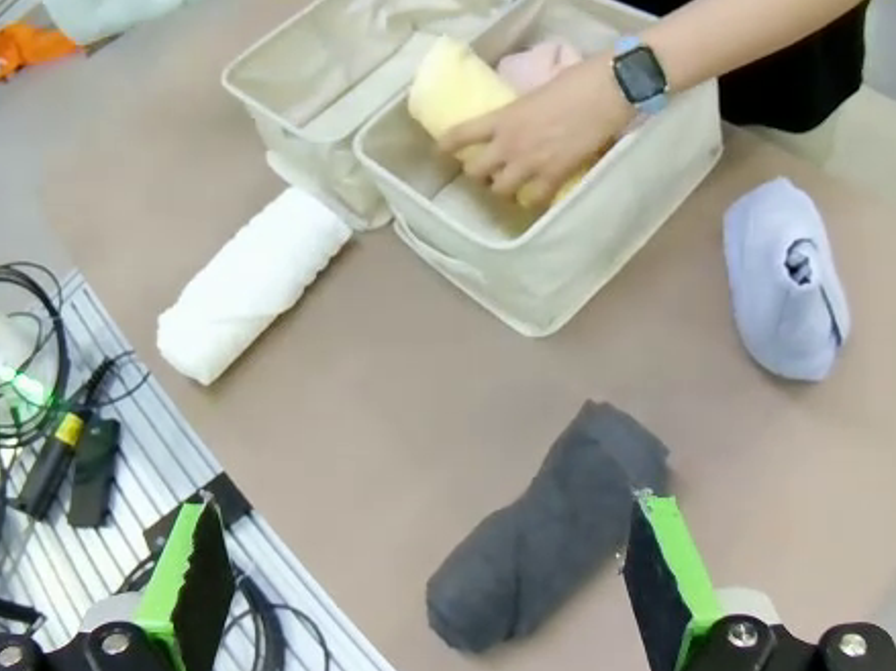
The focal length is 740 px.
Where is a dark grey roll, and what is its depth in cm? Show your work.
Location: (548, 529)
Edges: (450, 645), (646, 428)
Span in the image = √((646 - 450)² + (645 - 428)²) = 292 px
Real span ≈ 21.0 cm
Distance from the camera = focal length × real span / span in the image = 740 × 21.0 / 292 = 53.2 cm
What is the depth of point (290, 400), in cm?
69.8
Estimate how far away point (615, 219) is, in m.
0.609
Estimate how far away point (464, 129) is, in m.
0.605
